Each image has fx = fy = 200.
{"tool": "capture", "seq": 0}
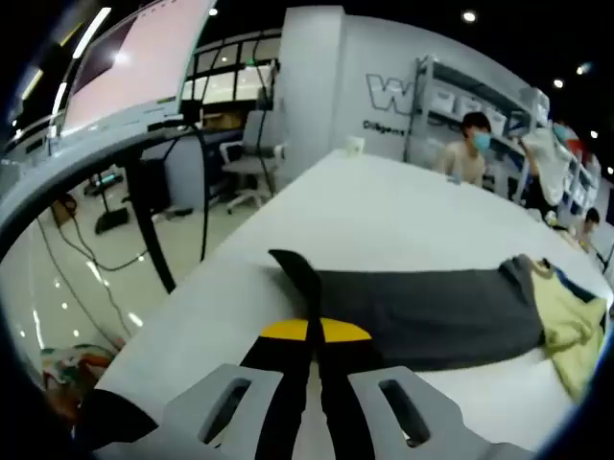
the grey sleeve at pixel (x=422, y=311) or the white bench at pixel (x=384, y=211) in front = The grey sleeve
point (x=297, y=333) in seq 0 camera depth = 3.6 inches
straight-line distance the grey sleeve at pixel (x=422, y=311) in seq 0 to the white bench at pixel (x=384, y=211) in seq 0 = 8.4 inches
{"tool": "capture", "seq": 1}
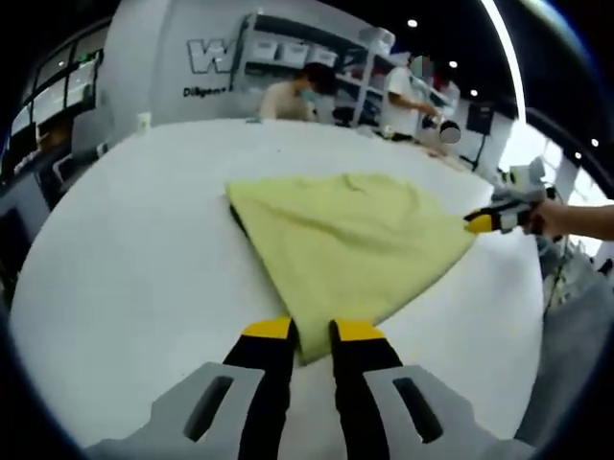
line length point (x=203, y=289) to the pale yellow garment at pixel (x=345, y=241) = 5.2 inches
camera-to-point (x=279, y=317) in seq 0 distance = 5.7 inches
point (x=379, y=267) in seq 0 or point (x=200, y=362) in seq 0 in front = Point (x=200, y=362) in seq 0
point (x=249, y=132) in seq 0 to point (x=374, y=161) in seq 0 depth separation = 41.8 inches
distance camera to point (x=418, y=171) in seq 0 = 30.2 inches
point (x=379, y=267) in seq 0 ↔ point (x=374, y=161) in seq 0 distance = 26.4 inches
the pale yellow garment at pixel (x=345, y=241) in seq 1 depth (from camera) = 7.6 inches
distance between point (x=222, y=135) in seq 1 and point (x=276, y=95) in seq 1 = 29.9 inches
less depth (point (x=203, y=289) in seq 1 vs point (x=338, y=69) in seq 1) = Point (x=203, y=289) in seq 1
